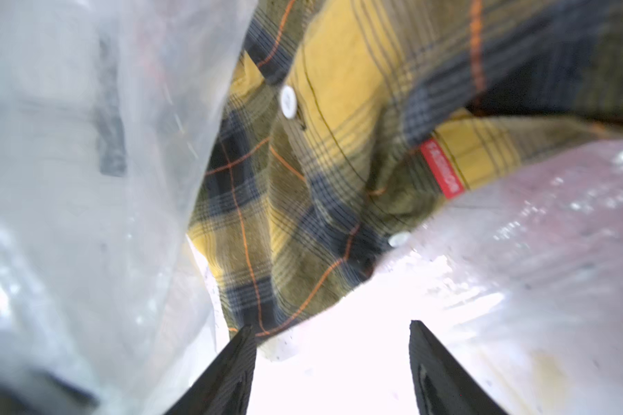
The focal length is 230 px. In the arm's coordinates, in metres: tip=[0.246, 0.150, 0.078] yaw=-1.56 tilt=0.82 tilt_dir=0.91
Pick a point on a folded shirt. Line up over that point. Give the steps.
Folded shirt: at (323, 161)
Where the gripper would land: (399, 291)
Error right in the picture ≈ -0.003 m
Error up in the picture ≈ 0.067 m
Picture right, in the arm's axes = (cos(yaw), sin(yaw)) = (cos(-1.56), sin(-1.56)) = (0.011, -1.000)
Picture up, in the arm's axes = (-sin(yaw), cos(yaw)) = (1.000, 0.011)
Move = error right * picture right + error up * picture up = -0.003 * (0.011, -1.000) + 0.067 * (1.000, 0.011) = (0.067, 0.004) m
Goal = tip + move = (0.246, 0.150) + (0.067, 0.004) = (0.313, 0.154) m
Length of the move = sqrt(0.067^2 + 0.004^2) = 0.067 m
Lined up already (within 0.02 m)? 0.067 >= 0.02, so no
